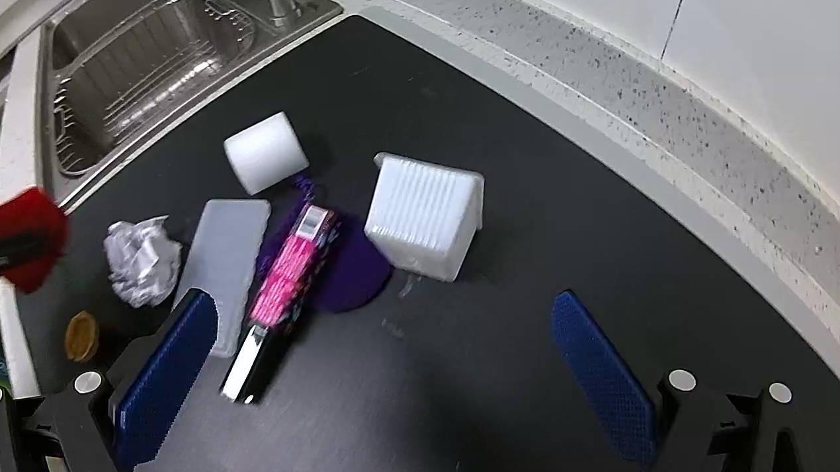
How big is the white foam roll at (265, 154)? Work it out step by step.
True span ≈ 4.2 cm
Edge pixels: (251, 126), (279, 181)
Span in the image = √((279 − 251)² + (181 − 126)²) = 62 px
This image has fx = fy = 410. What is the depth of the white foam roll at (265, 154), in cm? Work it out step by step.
Depth = focal length × true span / span in the image = 410 × 4.2 / 62 = 27.8 cm
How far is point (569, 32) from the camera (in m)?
0.272
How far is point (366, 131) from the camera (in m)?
0.304
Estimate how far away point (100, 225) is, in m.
0.286
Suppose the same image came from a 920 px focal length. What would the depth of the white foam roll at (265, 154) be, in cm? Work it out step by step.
Depth = focal length × true span / span in the image = 920 × 4.2 / 62 = 62.3 cm
